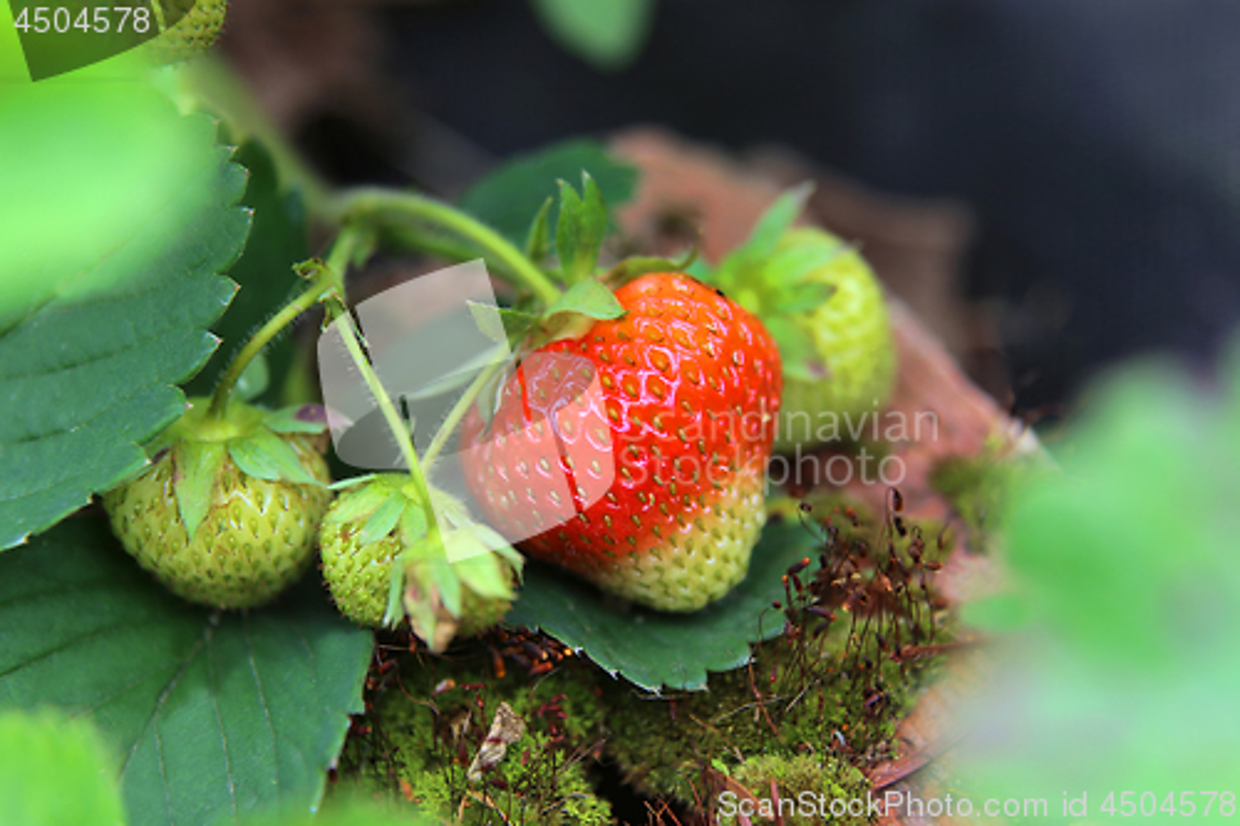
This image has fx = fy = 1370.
Question: Give me the range from the camera to the red ripe strawberry at <638, 445>. Use meters.
Answer: 0.124m

Question: camera to the green strawberry leaf at <665, 633> distance pls
Use meters.
Answer: 0.131m

Question: So how far away from us is the green plant stem at <452, 224> in this picture? Use meters.
Answer: 0.137m

Question: Where along the depth axis is the point at <596, 422>, counting from the camera? Use meters.
Answer: 0.123m

